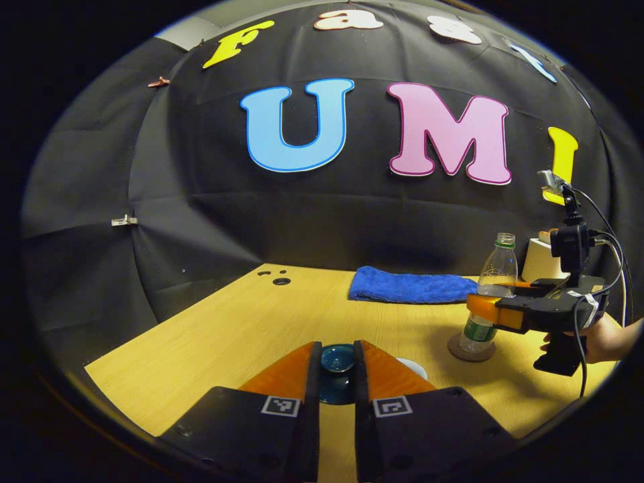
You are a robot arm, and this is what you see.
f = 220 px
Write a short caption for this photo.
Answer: Two grippers work over a wooden table, one at a clear bottle and the other at a dark teal object, in front of a black backdrop with colorful letters.
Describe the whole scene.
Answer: A light wooden table stands in front of black fabric decorated with large colorful letters. A gripper in the foreground is at a small dark teal object, while a hand on the right holds another gripper at a clear plastic bottle. A folded blue towel lies toward the back of the table.
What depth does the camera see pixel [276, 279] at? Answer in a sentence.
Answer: It's roughly 62.2 cm from the lens.
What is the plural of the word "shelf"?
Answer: The plural of "shelf" is "shelves".
